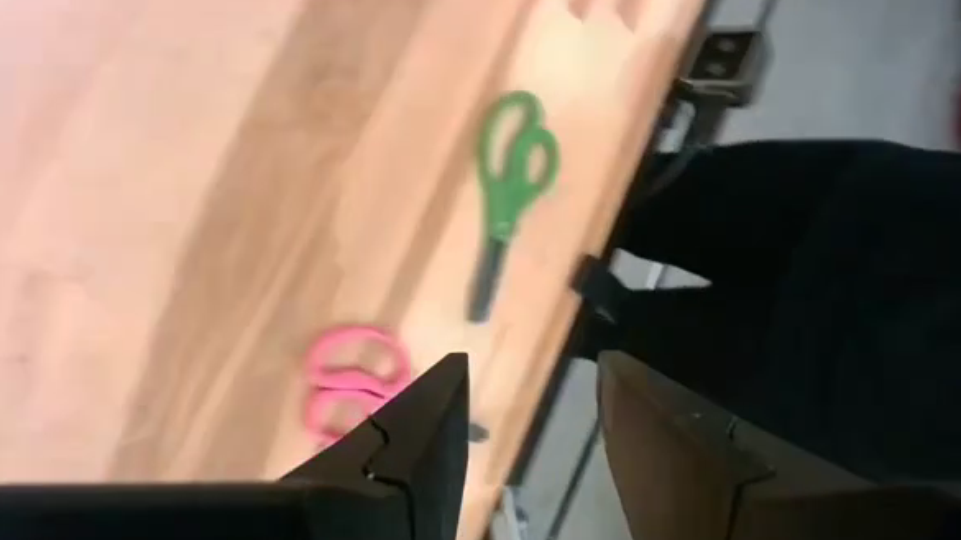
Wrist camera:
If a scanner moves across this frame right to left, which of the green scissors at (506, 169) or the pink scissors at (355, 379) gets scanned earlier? The green scissors
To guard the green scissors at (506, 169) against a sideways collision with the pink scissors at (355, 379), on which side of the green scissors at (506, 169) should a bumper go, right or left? Left
